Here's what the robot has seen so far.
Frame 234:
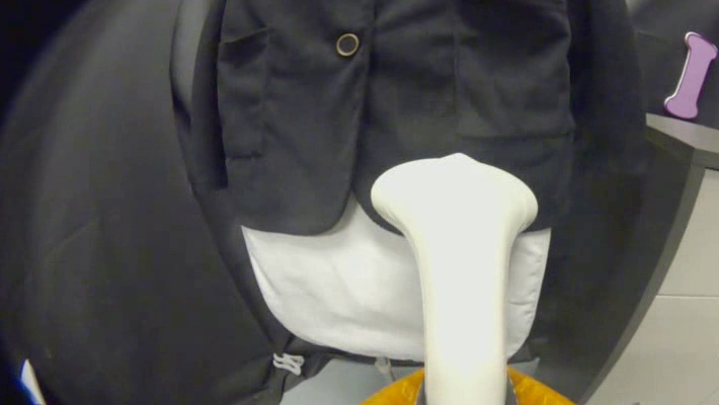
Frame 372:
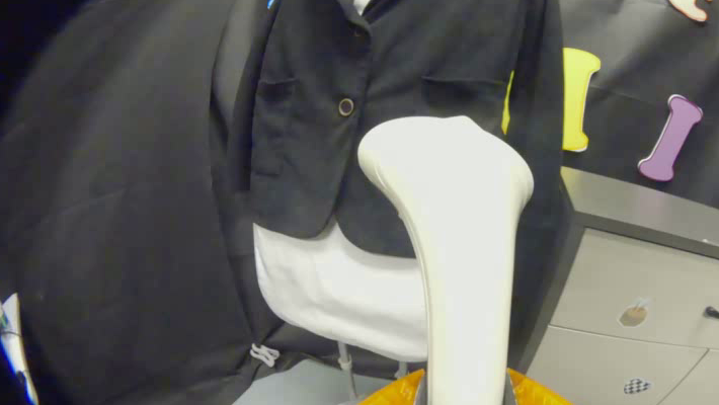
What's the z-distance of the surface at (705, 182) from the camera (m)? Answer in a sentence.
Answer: The camera is 0.529 m from the surface at (705, 182).
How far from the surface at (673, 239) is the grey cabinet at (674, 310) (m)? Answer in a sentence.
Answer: I get 0.115 m.
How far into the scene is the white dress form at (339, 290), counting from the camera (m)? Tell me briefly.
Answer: Estimated at 0.470 m.
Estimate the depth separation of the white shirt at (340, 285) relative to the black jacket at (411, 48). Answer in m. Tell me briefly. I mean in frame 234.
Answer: 0.113 m behind.
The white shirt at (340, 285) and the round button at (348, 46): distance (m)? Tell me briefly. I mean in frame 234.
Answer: approx 0.282 m
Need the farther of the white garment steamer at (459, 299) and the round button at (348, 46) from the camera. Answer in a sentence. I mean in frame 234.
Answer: The round button lies farther out.
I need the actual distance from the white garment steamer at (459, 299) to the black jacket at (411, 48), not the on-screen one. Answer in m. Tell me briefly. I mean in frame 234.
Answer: About 0.234 m, straight-line.
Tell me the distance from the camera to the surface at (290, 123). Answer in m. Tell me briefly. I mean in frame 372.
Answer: About 0.438 m.
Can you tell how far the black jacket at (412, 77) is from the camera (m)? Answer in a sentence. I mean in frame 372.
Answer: The depth is 0.375 m.
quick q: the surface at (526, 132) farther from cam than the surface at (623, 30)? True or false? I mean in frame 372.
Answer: false
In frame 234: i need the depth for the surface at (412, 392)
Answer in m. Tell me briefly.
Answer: Roughly 0.109 m from the viewpoint.
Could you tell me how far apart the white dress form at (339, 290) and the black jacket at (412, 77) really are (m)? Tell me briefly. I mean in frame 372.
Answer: Close to 0.348 m.
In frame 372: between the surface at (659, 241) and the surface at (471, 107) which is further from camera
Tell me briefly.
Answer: Probably the surface at (471, 107).
